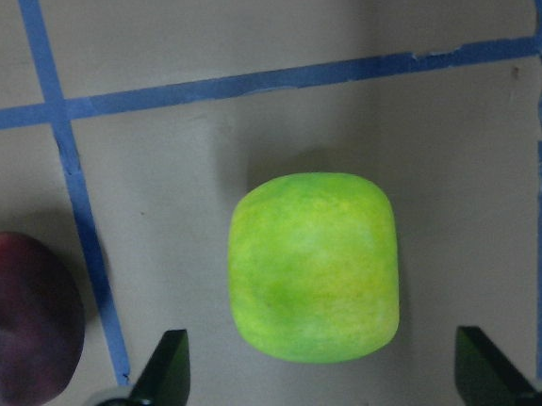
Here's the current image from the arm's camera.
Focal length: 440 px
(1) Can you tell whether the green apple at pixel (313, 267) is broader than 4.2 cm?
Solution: Yes.
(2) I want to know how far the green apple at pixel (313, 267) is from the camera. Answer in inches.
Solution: 6
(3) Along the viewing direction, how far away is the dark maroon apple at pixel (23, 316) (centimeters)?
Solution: 19
